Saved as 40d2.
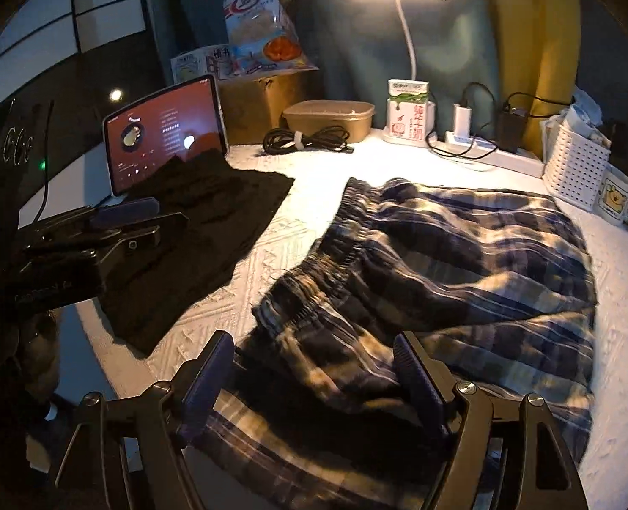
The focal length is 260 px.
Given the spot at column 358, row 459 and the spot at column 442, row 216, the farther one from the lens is the spot at column 442, row 216.
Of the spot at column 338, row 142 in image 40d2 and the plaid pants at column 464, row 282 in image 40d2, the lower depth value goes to the plaid pants at column 464, row 282 in image 40d2.
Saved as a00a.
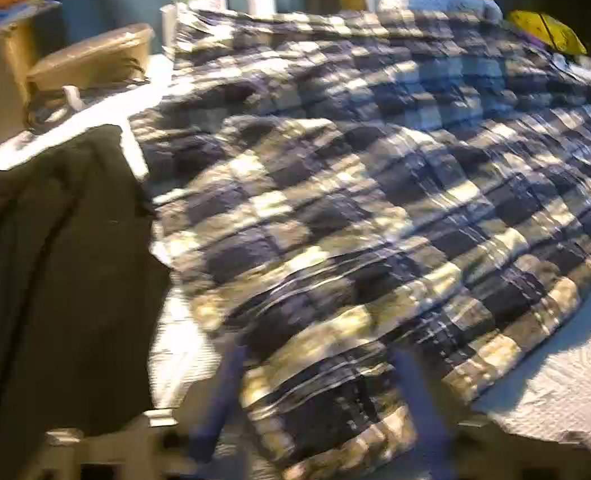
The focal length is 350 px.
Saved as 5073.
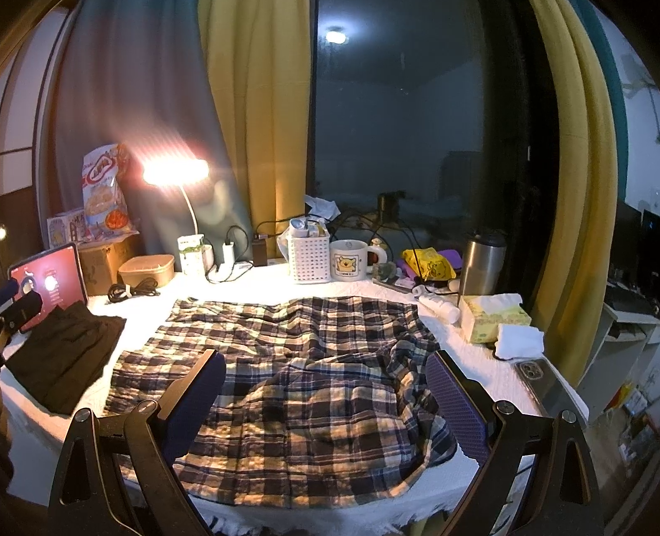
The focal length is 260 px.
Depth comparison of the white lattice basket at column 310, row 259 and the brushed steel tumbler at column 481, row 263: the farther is the white lattice basket.
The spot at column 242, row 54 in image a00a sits 353 mm from the camera.
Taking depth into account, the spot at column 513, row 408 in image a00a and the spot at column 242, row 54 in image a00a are 403 mm apart.
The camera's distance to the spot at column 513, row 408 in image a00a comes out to 109 mm.
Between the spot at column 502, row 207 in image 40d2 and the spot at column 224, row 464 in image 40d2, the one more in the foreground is the spot at column 224, row 464 in image 40d2.
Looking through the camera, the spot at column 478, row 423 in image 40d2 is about 48 mm away.
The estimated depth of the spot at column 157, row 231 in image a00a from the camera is 162 mm.
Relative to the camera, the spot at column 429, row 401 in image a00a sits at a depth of 74 mm.
